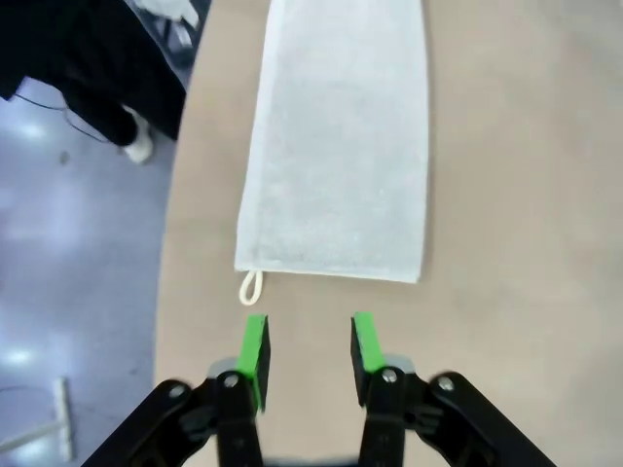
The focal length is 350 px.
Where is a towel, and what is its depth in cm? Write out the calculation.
Position in the image: (336, 147)
Edge pixels: (252, 130), (428, 142)
Span in pixels = sqrt((428 - 252)^2 + (142 - 130)^2) = 176 px
Physical span ≈ 17.8 cm
Distance = focal length * physical span / span in pixels = 350 * 17.8 / 176 = 35.4 cm
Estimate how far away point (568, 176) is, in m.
0.294
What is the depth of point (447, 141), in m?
0.318
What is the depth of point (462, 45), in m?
0.320
